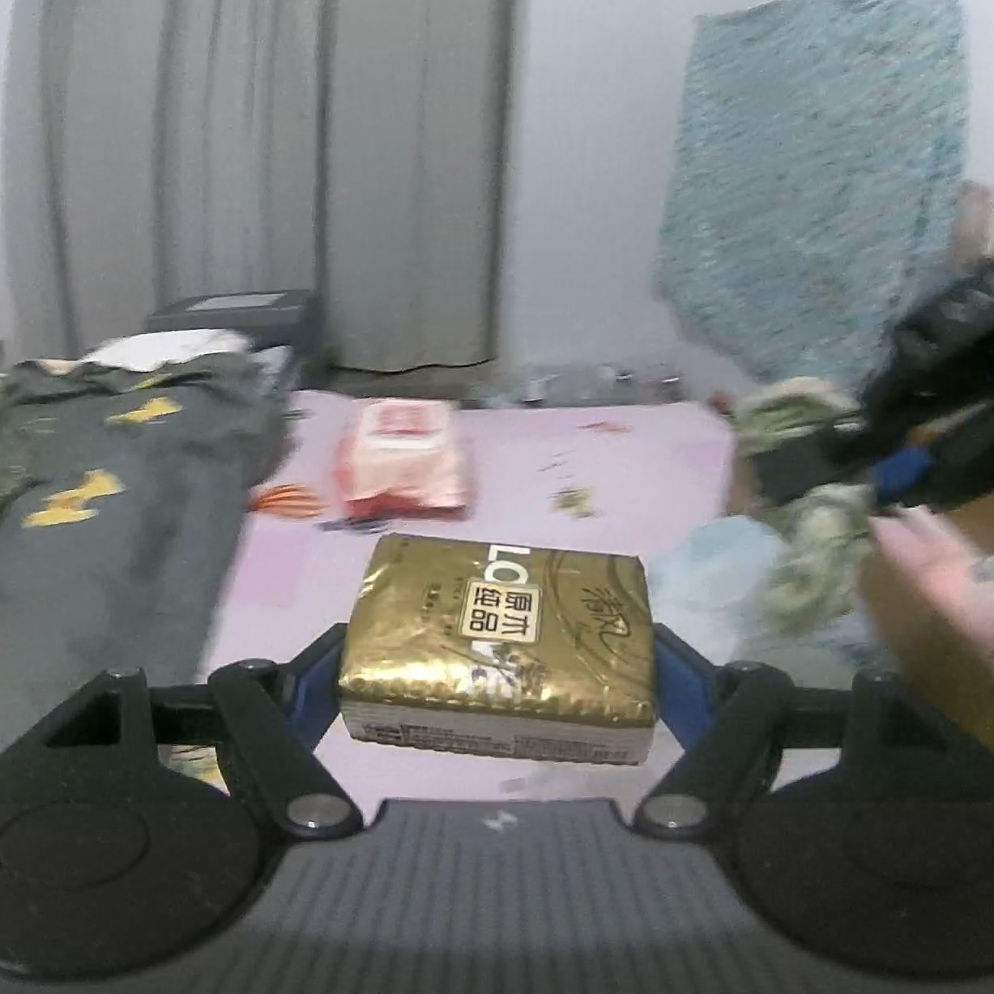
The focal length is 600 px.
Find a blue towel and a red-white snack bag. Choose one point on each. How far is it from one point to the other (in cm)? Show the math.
Blue towel: at (809, 213), depth: about 133.6 cm
Red-white snack bag: at (400, 462), depth: about 54.0 cm
Difference in the image plane: about 116.0 cm
Depth difference = 133.6 - 54.0 = 79.6 cm
Straight-line distance = sqrt(difference in the image plane^2 + depth difference^2) = sqrt(116.0^2 + 79.6^2) = 140.7 cm
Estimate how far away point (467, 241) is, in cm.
233.7
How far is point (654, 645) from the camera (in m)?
0.120
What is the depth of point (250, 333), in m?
1.778
